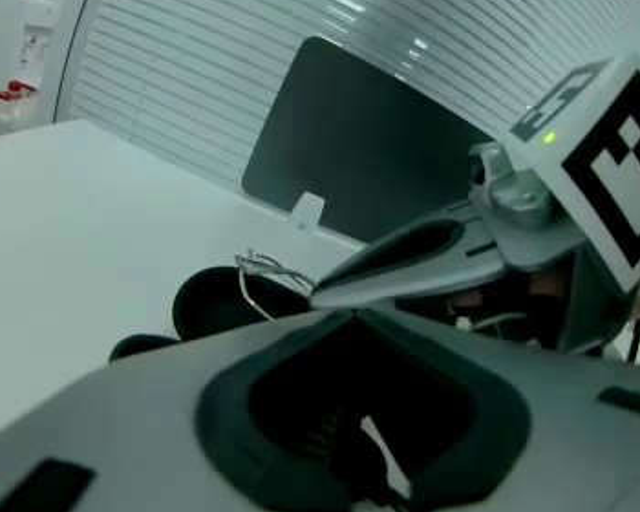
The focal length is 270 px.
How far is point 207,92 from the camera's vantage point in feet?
1.048

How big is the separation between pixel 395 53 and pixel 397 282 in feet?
1.062

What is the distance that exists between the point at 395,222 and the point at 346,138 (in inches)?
5.43

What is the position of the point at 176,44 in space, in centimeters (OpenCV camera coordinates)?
(-20.8, -27.1, 28.6)

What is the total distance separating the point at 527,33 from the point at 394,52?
0.223 meters

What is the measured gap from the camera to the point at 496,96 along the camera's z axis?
12.05 inches

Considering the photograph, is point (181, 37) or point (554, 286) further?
point (181, 37)

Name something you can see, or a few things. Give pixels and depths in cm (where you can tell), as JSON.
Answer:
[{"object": "case", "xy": [213, 302], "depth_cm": 21.4}, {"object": "wire glasses", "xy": [271, 271]}]

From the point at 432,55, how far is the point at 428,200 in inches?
7.97

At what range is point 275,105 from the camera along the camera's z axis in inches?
11.72

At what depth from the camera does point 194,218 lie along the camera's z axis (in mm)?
320

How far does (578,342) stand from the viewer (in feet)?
0.313

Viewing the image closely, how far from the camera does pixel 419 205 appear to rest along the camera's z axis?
361 millimetres

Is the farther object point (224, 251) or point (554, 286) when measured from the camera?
point (224, 251)

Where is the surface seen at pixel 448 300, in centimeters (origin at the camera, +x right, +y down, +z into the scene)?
(5.5, 2.2, 11.6)

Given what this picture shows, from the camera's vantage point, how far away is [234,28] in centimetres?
27.3

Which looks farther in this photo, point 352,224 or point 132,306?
point 352,224

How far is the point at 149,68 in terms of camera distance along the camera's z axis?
30.3 cm
